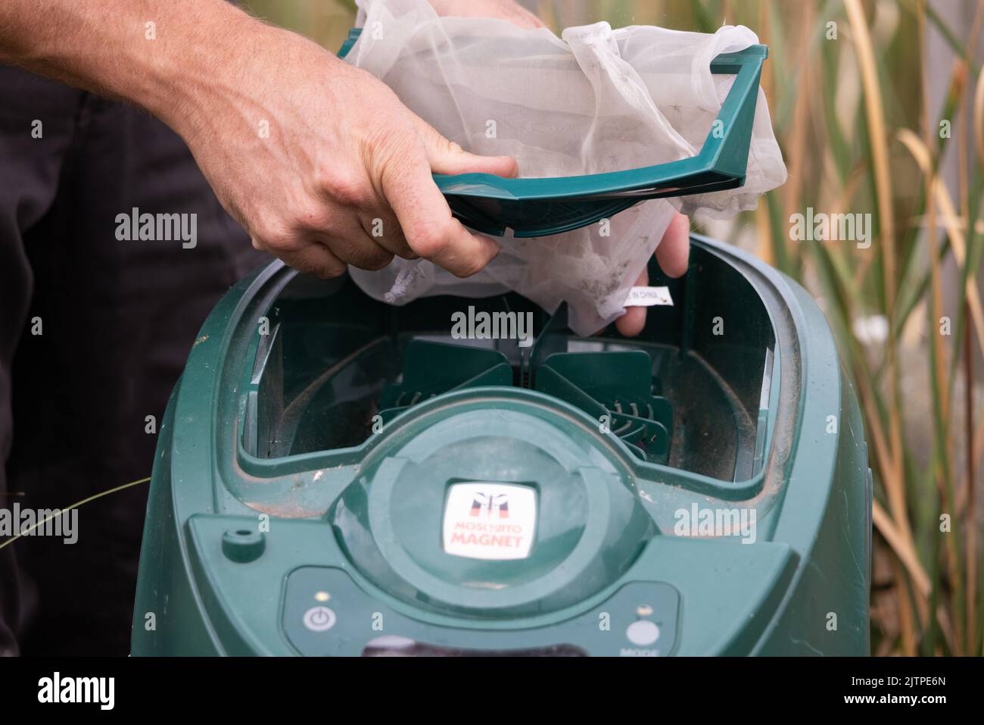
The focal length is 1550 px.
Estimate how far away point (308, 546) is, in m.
0.655
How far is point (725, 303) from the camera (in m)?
0.863
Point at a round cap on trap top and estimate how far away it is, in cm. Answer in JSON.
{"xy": [492, 506], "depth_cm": 65.7}
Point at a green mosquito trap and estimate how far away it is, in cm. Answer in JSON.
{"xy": [515, 461], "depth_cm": 67.2}
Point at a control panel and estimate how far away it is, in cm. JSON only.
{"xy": [397, 635], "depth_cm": 62.5}
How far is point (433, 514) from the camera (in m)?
0.658
